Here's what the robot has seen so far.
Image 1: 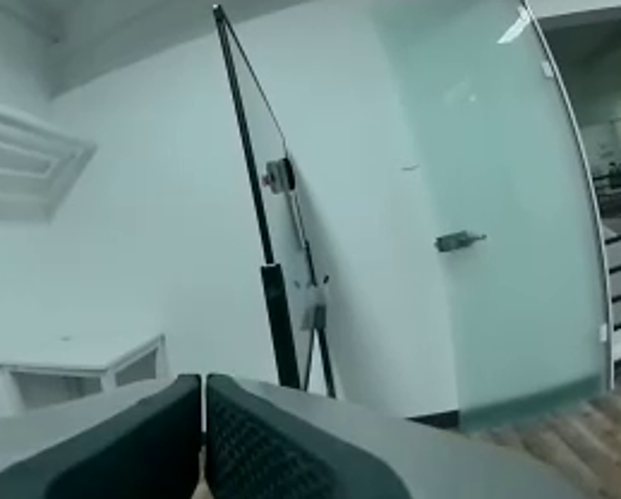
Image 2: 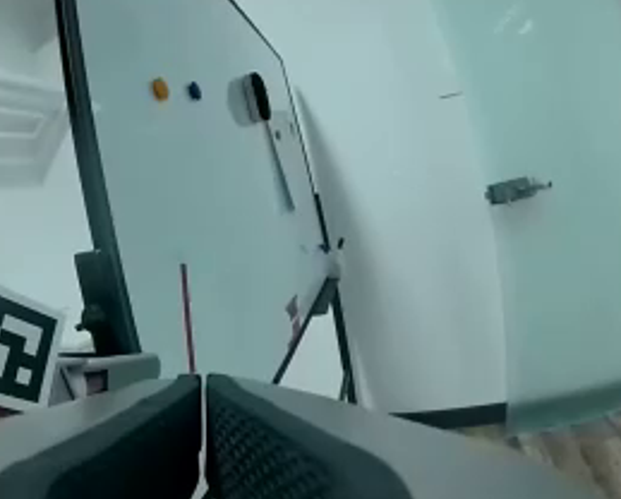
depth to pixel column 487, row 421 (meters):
1.61
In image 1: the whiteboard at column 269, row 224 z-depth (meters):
0.71
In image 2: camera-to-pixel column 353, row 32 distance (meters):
1.39
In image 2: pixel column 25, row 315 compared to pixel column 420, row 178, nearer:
pixel column 25, row 315
